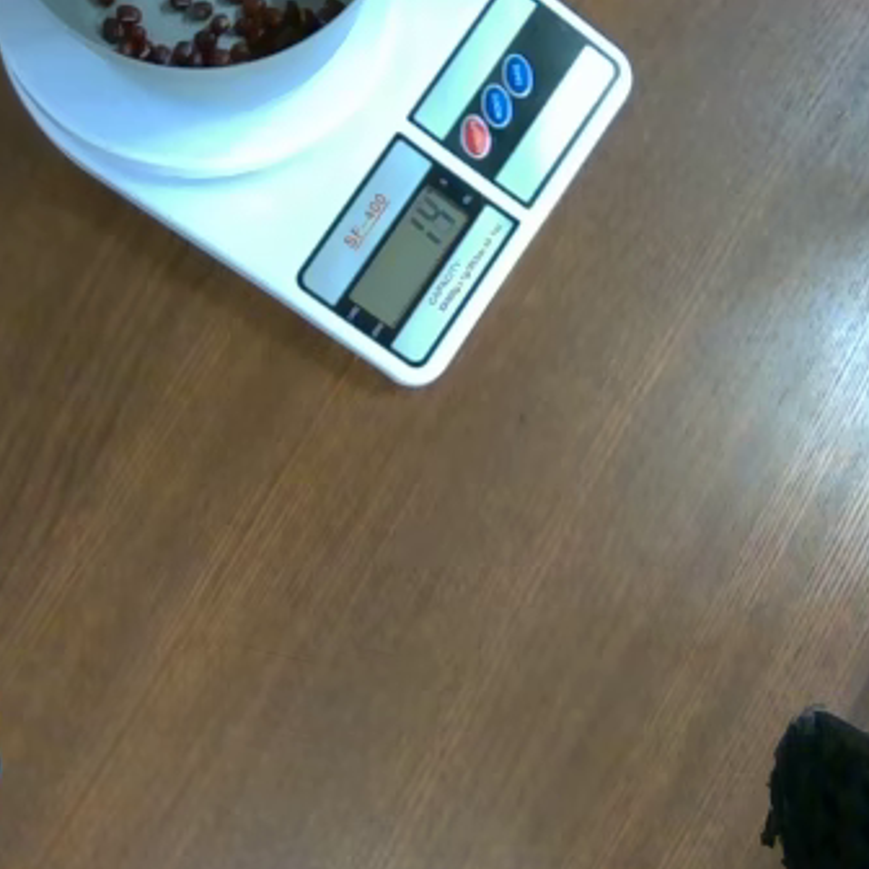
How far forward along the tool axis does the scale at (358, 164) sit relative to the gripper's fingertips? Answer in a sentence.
The approach depth from the fingertips to the scale at (358, 164) is about 9.8 inches.
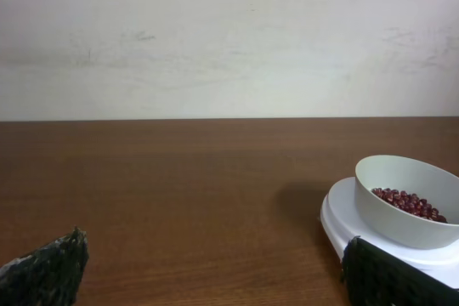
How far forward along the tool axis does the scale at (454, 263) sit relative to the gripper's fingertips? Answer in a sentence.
The approach depth from the fingertips to the scale at (454, 263) is about 5.2 inches.
